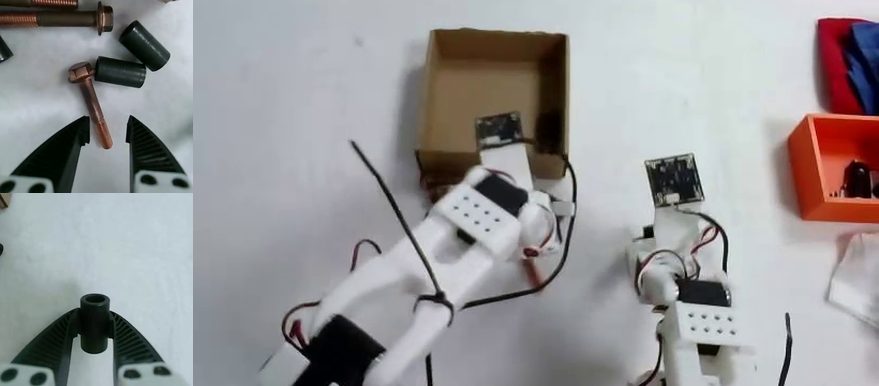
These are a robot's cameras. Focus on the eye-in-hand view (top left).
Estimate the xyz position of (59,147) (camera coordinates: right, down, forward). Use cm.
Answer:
(-2.0, 2.8, 9.9)

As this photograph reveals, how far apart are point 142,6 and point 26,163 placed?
0.125m

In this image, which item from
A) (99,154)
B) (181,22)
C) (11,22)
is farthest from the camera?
(99,154)

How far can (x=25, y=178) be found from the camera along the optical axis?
0.075 meters

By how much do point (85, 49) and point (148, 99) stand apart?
0.067 metres

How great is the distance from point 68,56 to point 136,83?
0.177ft

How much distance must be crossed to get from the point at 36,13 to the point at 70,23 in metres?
0.022

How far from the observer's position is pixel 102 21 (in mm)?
116

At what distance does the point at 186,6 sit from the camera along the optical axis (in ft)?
0.443

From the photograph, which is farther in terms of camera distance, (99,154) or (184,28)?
(99,154)

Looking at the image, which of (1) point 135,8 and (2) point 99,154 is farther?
(2) point 99,154

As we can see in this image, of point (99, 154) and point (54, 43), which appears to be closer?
point (54, 43)

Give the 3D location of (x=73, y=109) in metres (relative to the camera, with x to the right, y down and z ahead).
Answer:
(-0.018, 0.011, 0.147)

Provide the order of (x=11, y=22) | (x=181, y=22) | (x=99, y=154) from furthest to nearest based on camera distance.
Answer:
(x=99, y=154)
(x=181, y=22)
(x=11, y=22)

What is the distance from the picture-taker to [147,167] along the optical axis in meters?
0.083

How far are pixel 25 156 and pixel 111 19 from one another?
126 mm

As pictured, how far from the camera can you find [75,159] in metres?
0.104

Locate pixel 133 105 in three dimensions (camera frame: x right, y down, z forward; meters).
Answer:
(0.031, 0.008, 0.153)

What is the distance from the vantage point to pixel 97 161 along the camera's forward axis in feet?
0.537

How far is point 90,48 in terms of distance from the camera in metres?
0.136

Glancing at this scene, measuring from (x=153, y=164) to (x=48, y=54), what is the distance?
0.100m

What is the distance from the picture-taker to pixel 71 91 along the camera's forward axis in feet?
0.469

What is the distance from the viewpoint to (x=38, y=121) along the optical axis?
0.147 metres
